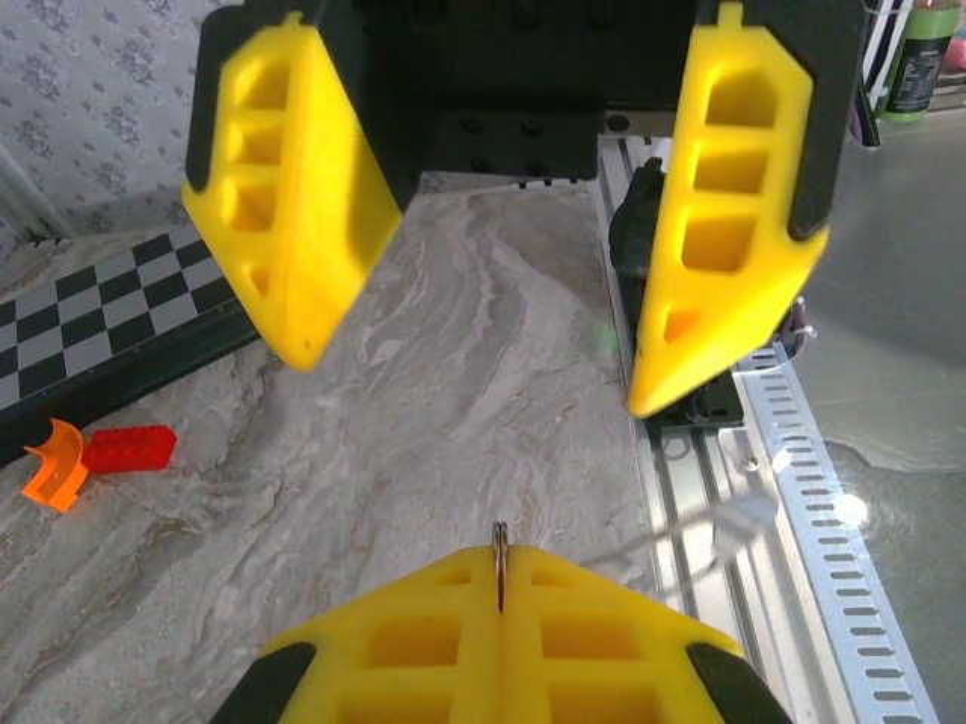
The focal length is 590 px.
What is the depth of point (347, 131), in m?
0.128
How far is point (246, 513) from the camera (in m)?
0.442
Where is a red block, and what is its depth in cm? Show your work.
Position in the image: (126, 448)
Opposite edges: (83, 453), (173, 446)
Size in the image = √((173 − 83)² + (453 − 446)²) = 90 px
True size ≈ 7.2 cm
Depth = focal length × true size / size in the image = 590 × 7.2 / 90 = 47.2 cm
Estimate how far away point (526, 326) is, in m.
0.526
